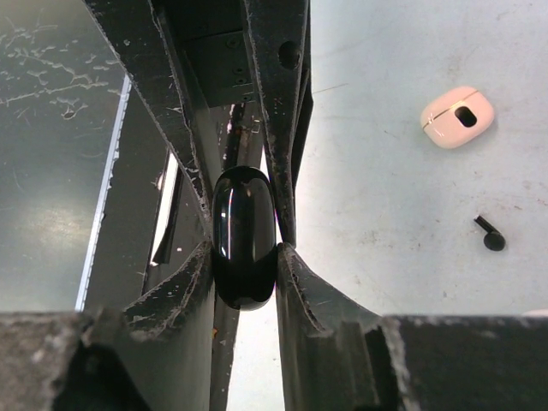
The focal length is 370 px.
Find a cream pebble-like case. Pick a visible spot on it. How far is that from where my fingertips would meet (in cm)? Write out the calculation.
Where the fingertips would meet: at (245, 250), depth ≈ 14.9 cm
Cream pebble-like case: at (456, 117), depth ≈ 30.1 cm
Forward = object depth - fingertip depth = 30.1 - 14.9 = 15.2 cm
Right of the fingertips ≈ 17.3 cm
Down from the fingertips ≈ -9.0 cm
Straight-line distance = sqrt(forward^2 + right^2 + down^2) = sqrt(15.2^2 + 17.3^2 + (-9.0)^2) = 24.7 cm
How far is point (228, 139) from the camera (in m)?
0.36
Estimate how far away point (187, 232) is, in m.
0.35
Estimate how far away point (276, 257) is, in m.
0.13
